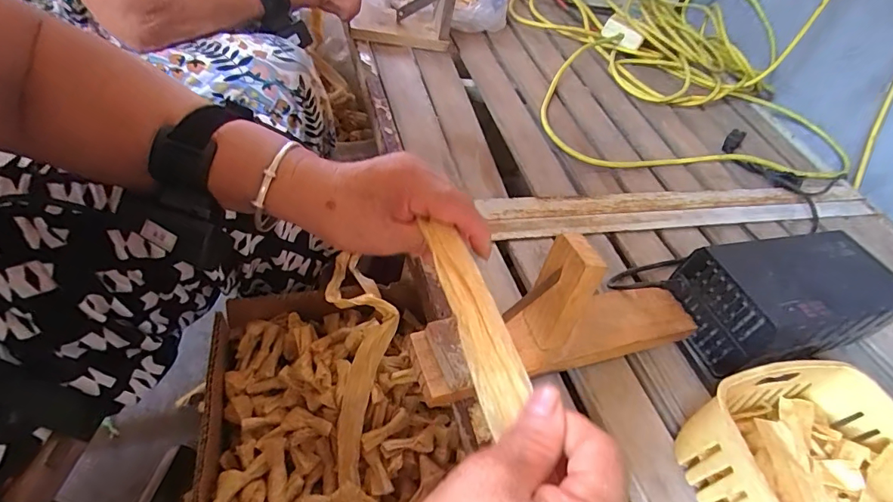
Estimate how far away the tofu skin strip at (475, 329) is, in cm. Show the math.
Opposite edges: (422, 218), (497, 441)
True size ≈ 13.0 cm
Apparent size = √((497 − 422)² + (441 − 218)²) = 235 px
Focal length ≈ 460 px
Distance = focal length × true size ÷ apparent size = 460 × 13.0 ÷ 235 = 25.4 cm
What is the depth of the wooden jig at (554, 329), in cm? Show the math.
Opposite edges: (416, 364), (669, 293)
True size ≈ 21.9 cm
Apparent size = √((669 − 416)² + (364 − 293)²) = 263 px
Distance = focal length × true size ÷ apparent size = 460 × 21.9 ÷ 263 = 38.3 cm
